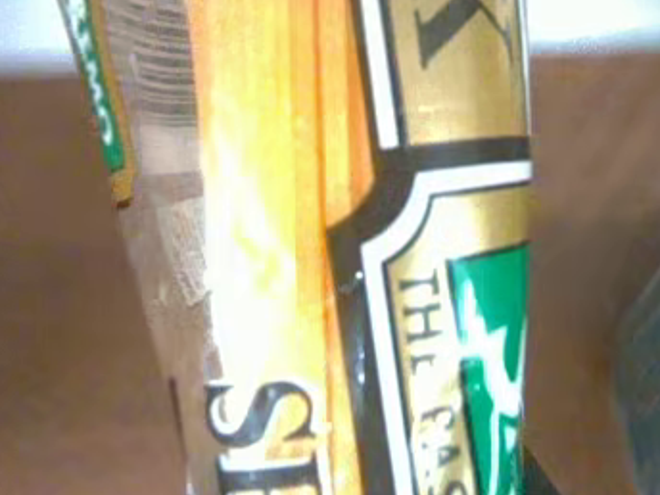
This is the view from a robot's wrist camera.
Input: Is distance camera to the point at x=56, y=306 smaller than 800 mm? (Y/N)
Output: Y.
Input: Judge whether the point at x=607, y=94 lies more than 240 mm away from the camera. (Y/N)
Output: Y.
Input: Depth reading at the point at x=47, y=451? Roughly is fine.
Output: About 365 mm.
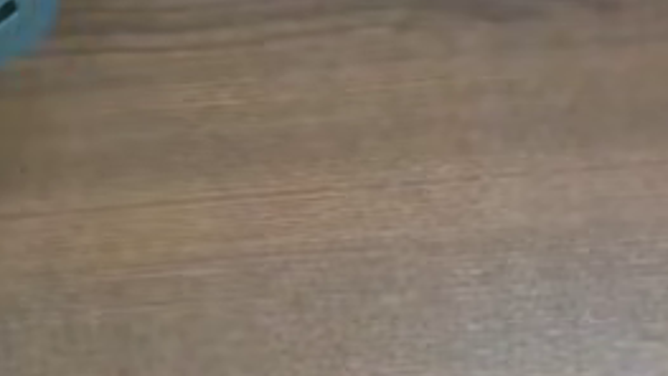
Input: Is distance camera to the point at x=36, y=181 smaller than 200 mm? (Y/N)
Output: N.
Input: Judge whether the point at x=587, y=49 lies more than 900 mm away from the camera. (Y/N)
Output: N.
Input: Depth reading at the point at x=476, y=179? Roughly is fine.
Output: About 372 mm.
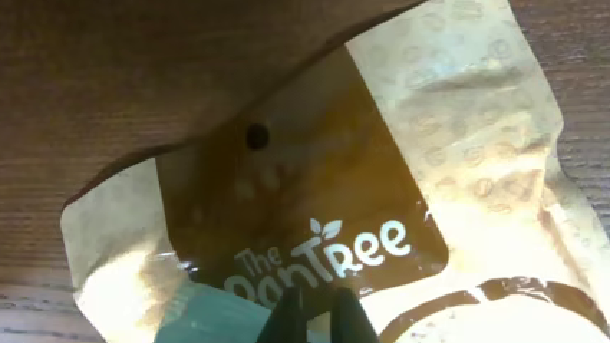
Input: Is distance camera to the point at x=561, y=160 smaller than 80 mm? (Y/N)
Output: N.
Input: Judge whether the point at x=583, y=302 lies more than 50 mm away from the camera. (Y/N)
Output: Y.
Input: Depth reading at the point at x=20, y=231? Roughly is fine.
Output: About 169 mm.
